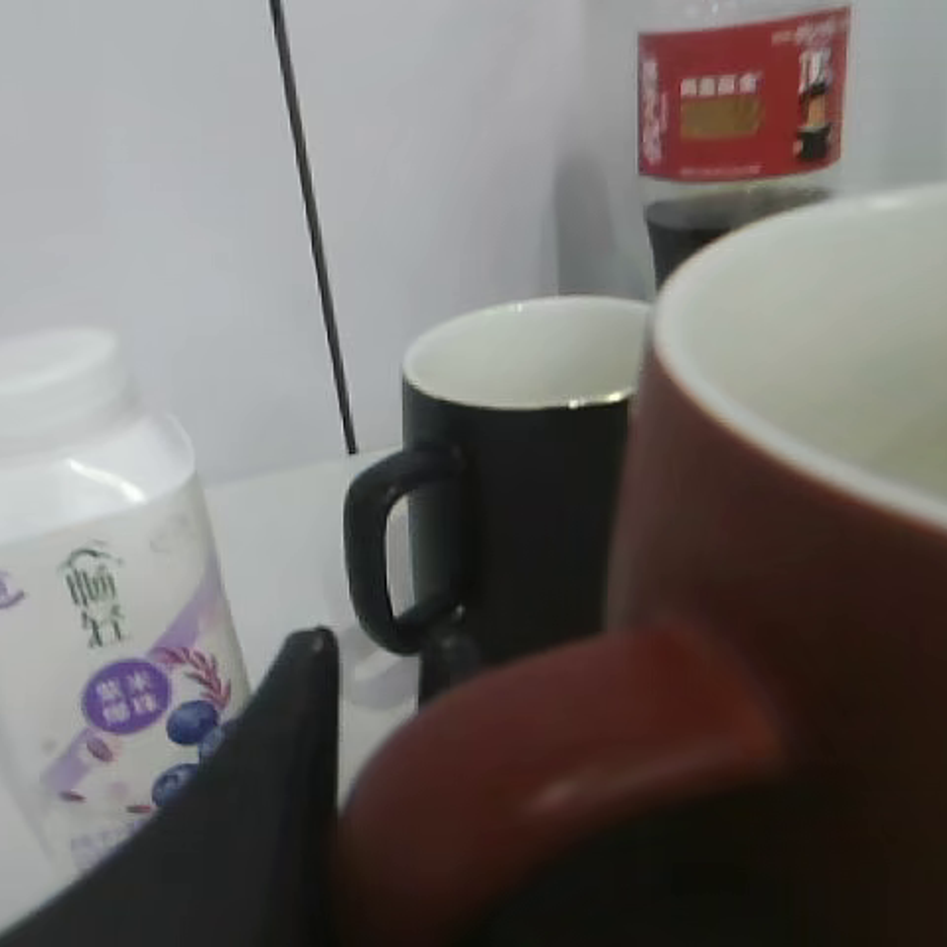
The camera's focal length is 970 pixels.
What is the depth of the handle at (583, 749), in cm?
7.7
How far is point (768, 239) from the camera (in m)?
0.110
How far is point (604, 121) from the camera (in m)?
0.387
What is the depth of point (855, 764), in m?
0.073
